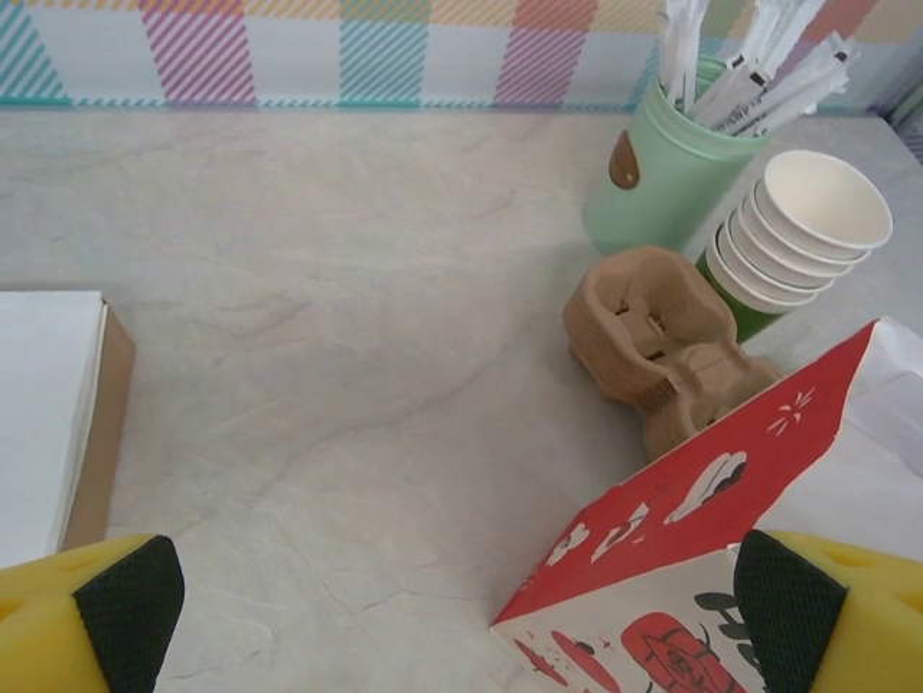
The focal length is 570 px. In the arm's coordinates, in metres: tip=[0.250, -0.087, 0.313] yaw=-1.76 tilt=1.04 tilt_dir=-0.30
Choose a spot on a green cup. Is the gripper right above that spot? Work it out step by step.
Green cup: at (674, 166)
Where the gripper would land: (365, 673)
Gap right in the picture ≈ 0.209 m
Gap up in the picture ≈ 0.341 m
Picture right, in the arm's axes = (cos(yaw), sin(yaw)) = (cos(-1.76), sin(-1.76)) = (-0.188, -0.982)
Picture up, in the arm's axes = (-sin(yaw), cos(yaw)) = (0.982, -0.188)
Move = gap right * picture right + gap up * picture up = 0.209 * (-0.188, -0.982) + 0.341 * (0.982, -0.188) = (0.296, -0.269) m
Goal = tip + move = (0.250, -0.087) + (0.296, -0.269) = (0.546, -0.356) m
Length of the move = sqrt(0.296^2 + (-0.269)^2) = 0.400 m
Lined up (within 0.02 m)? 0.400 >= 0.02, so no
